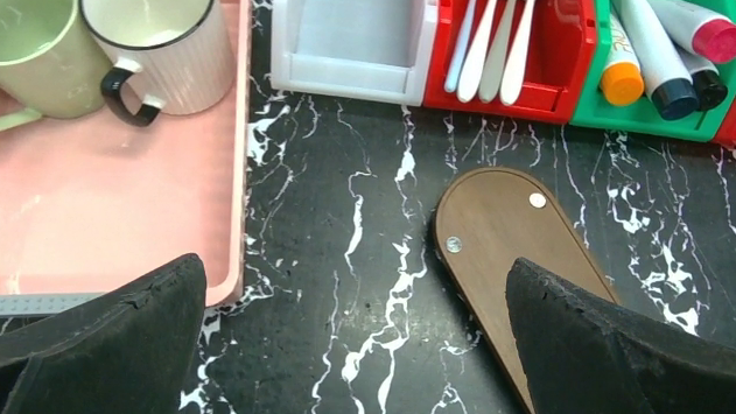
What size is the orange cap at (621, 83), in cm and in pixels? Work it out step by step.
Physical size ≈ 3.2 cm
Opposite edges: (612, 65), (631, 102)
Apparent size = √((631 - 612)² + (102 - 65)²) = 42 px
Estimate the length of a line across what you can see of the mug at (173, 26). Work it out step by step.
Physical size ≈ 8.0 cm
Opposite edges: (100, 45), (222, 14)
Apparent size = √((222 - 100)² + (45 - 14)²) = 126 px
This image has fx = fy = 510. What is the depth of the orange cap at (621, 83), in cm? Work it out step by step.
Depth = focal length · physical size / apparent size = 510 · 3.2 / 42 = 38.9 cm
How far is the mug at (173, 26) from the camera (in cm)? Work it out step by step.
Depth = focal length · physical size / apparent size = 510 · 8.0 / 126 = 32.4 cm
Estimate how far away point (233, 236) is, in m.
0.295
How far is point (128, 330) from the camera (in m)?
0.100
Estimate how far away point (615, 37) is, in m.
0.395
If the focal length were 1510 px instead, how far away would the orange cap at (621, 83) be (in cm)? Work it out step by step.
Depth = focal length · physical size / apparent size = 1510 · 3.2 / 42 = 115.0 cm
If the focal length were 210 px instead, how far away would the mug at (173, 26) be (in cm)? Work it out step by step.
Depth = focal length · physical size / apparent size = 210 · 8.0 / 126 = 13.3 cm
